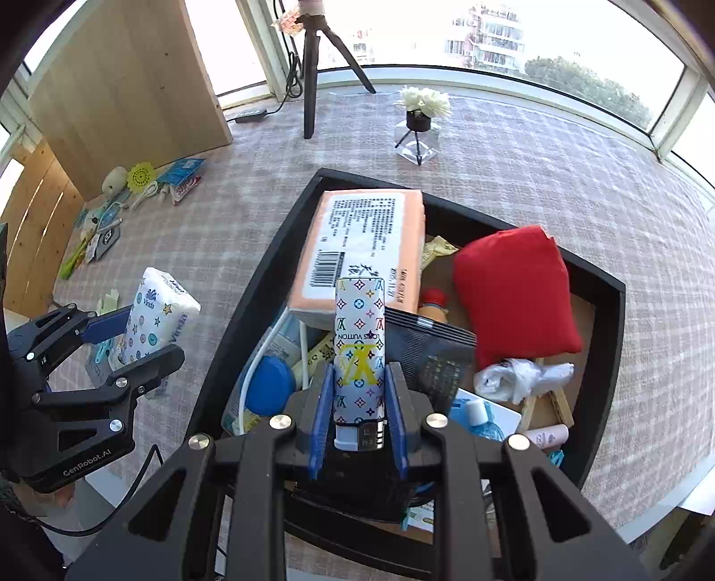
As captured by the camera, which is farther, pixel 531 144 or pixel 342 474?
pixel 531 144

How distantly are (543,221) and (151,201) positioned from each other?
613mm

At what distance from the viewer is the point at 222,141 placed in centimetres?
37.2

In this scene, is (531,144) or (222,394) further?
(531,144)

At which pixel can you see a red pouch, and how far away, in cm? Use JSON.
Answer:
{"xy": [514, 290], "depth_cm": 20.0}

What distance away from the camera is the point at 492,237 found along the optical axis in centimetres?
21.2

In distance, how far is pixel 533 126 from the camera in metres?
0.327

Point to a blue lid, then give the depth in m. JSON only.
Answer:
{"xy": [268, 380], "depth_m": 0.204}

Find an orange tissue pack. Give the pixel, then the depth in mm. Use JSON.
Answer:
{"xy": [362, 241], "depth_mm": 194}

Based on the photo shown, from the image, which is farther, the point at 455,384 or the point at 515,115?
the point at 515,115

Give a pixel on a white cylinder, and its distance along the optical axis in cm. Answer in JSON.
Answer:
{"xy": [359, 353], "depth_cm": 12.2}

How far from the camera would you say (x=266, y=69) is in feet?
1.115

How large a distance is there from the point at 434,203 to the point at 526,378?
17.4 centimetres

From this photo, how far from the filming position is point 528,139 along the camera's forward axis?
1.041 feet

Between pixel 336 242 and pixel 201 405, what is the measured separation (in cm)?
18.5

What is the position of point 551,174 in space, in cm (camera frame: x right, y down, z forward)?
(27.5, -17.6, 29.2)

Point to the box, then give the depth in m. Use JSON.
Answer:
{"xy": [271, 252], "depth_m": 0.243}

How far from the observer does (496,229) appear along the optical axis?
222 mm

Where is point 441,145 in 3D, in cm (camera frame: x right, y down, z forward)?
(11.3, -21.0, 32.3)

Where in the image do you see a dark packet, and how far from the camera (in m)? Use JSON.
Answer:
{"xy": [438, 358], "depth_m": 0.156}

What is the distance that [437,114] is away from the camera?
0.249 metres

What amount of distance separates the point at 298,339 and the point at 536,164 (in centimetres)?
38.8

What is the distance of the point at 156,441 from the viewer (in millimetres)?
239
